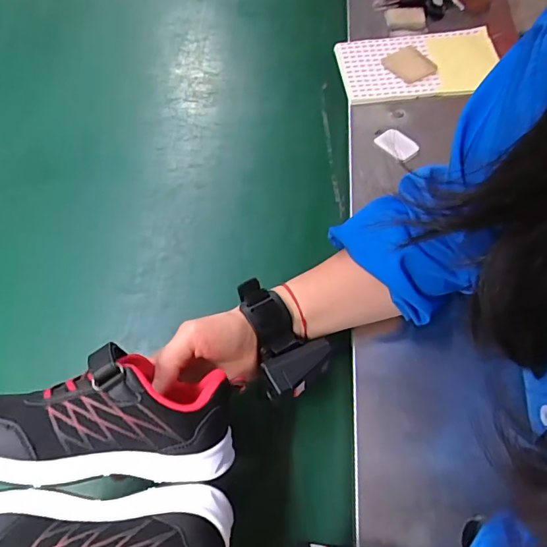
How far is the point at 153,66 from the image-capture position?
66.9 centimetres

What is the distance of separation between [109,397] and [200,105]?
45.0 centimetres

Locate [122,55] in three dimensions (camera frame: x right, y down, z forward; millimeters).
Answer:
(-231, -336, 687)

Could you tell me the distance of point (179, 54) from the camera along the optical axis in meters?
0.67

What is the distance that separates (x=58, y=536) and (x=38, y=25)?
0.77m

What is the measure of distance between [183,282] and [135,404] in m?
0.20

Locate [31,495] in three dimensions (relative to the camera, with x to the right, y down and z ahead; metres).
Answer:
(-0.150, 0.138, 0.277)

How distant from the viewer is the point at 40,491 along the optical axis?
27.9 centimetres

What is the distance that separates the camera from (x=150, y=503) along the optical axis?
0.28m

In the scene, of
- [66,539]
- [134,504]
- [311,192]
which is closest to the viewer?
[66,539]

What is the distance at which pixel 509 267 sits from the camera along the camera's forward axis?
258 millimetres

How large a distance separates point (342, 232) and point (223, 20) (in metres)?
0.48

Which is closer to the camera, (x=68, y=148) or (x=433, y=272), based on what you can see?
(x=433, y=272)

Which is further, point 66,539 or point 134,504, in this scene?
point 134,504

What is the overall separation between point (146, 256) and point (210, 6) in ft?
1.51

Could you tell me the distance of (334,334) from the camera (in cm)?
41.1

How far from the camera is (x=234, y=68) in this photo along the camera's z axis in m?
0.65

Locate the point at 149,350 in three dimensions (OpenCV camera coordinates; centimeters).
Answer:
(-12.6, 7.8, 45.4)

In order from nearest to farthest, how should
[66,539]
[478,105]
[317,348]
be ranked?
[66,539] < [478,105] < [317,348]

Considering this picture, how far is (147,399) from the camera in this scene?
29.9 centimetres

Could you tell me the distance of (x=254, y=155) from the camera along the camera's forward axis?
0.57 metres

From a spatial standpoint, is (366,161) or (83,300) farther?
(366,161)

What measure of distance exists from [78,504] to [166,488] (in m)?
0.05
